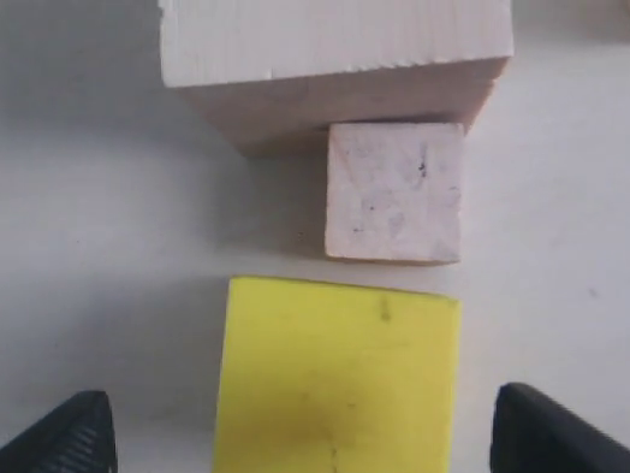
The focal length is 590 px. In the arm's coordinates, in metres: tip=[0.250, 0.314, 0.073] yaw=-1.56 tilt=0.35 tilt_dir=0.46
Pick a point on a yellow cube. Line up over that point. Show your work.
Yellow cube: at (339, 372)
Going straight down, the gripper lands at: (319, 391)
Offset right in the picture ≈ 0.005 m
Offset up in the picture ≈ 0.005 m
Picture right, in the arm's axes = (cos(yaw), sin(yaw)) = (cos(-1.56), sin(-1.56)) = (0.011, -1.000)
Picture up, in the arm's axes = (-sin(yaw), cos(yaw)) = (1.000, 0.011)
Move = offset right * picture right + offset up * picture up = 0.005 * (0.011, -1.000) + 0.005 * (1.000, 0.011) = (0.005, -0.005) m
New position = tip + move = (0.250, 0.314) + (0.005, -0.005) = (0.255, 0.309) m
Length of the move = sqrt(0.005^2 + (-0.005)^2) = 0.007 m
Lined up before the move (within 0.02 m)? 0.007 < 0.02, so yes
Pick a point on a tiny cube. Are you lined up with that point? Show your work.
Tiny cube: at (392, 173)
Going straight down, the gripper lands at: (319, 391)
Offset right in the picture ≈ 0.018 m
Offset up in the picture ≈ 0.059 m
Picture right, in the arm's axes = (cos(yaw), sin(yaw)) = (cos(-1.56), sin(-1.56)) = (0.011, -1.000)
Picture up, in the arm's axes = (-sin(yaw), cos(yaw)) = (1.000, 0.011)
Move = offset right * picture right + offset up * picture up = 0.018 * (0.011, -1.000) + 0.059 * (1.000, 0.011) = (0.059, -0.017) m
New position = tip + move = (0.250, 0.314) + (0.059, -0.017) = (0.309, 0.297) m
Length of the move = sqrt(0.059^2 + (-0.017)^2) = 0.061 m
Lined up (within 0.02 m)? 0.061 >= 0.02, so no
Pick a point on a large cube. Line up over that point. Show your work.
Large cube: at (275, 71)
Going straight down, the gripper lands at: (319, 391)
Offset right in the picture ≈ -0.010 m
Offset up in the picture ≈ 0.077 m
Picture right, in the arm's axes = (cos(yaw), sin(yaw)) = (cos(-1.56), sin(-1.56)) = (0.011, -1.000)
Picture up, in the arm's axes = (-sin(yaw), cos(yaw)) = (1.000, 0.011)
Move = offset right * picture right + offset up * picture up = -0.010 * (0.011, -1.000) + 0.077 * (1.000, 0.011) = (0.077, 0.011) m
New position = tip + move = (0.250, 0.314) + (0.077, 0.011) = (0.327, 0.325) m
Length of the move = sqrt(0.077^2 + 0.011^2) = 0.078 m
Lined up before the move (within 0.02 m)? 0.078 >= 0.02, so no
